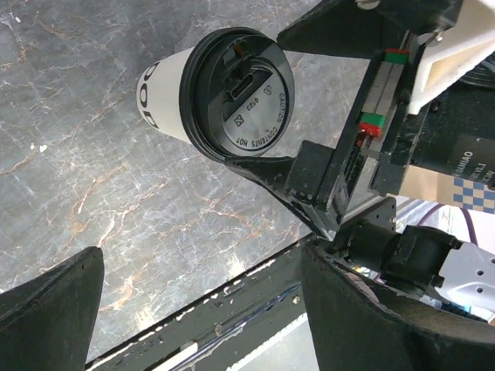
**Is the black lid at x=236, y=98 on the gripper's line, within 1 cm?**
no

